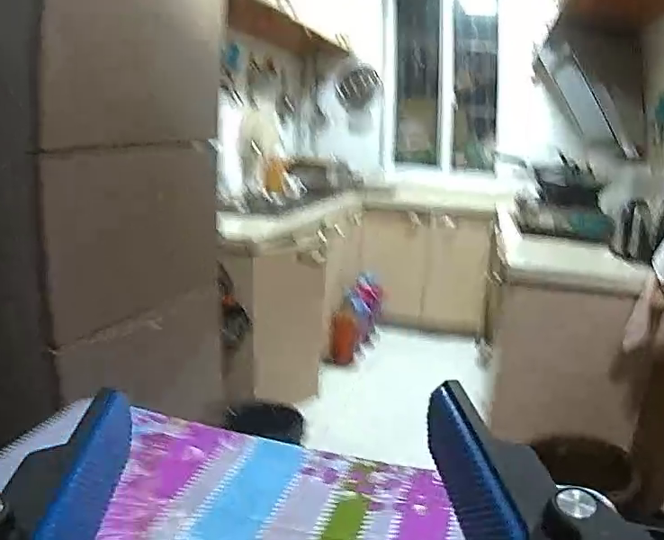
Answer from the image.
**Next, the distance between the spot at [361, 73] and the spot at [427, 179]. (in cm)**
81.7 cm

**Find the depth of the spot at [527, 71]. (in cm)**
317.6 cm

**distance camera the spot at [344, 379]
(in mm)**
2595 mm

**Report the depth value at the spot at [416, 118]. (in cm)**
353.1 cm

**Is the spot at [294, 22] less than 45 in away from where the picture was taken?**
No

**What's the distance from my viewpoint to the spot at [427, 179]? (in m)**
3.585 m

